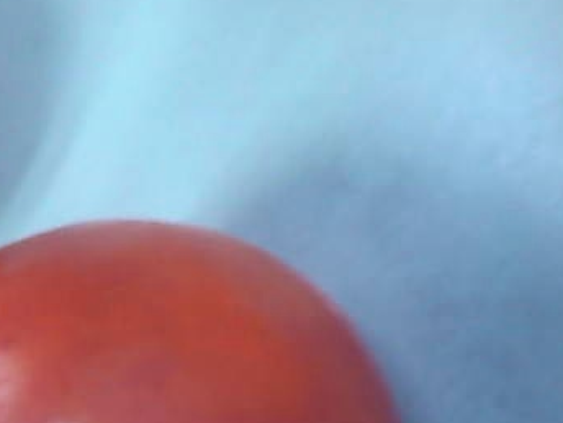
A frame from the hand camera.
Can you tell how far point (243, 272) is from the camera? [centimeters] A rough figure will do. roughly 9 cm
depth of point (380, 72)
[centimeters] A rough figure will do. roughly 14 cm
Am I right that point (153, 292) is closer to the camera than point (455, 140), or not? yes
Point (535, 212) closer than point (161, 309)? no
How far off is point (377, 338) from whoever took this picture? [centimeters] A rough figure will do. roughly 14 cm
